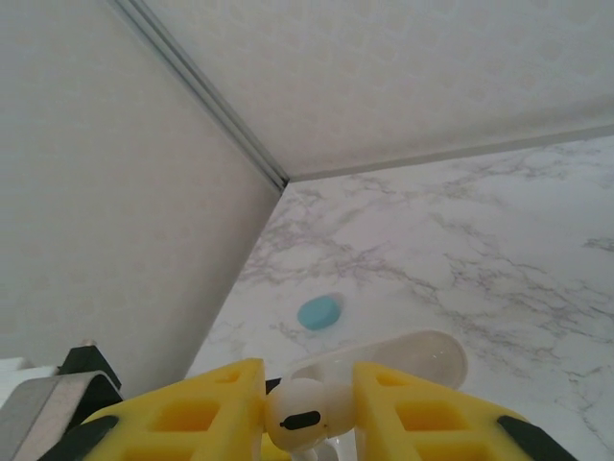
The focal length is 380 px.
The scene depth at the point at (189,67) is 711 mm.
Measured from the camera, the white earbud at (297,415) is 85 mm away.
Of the pair the point at (258,435) and the point at (358,339), the one farther out is the point at (358,339).
The estimated depth of the point at (318,101) from the camera is 668 mm.
Looking at the point at (392,261) and the point at (287,116), the one further back is the point at (287,116).
In camera coordinates, the point at (151,242) has a depth of 673 mm.
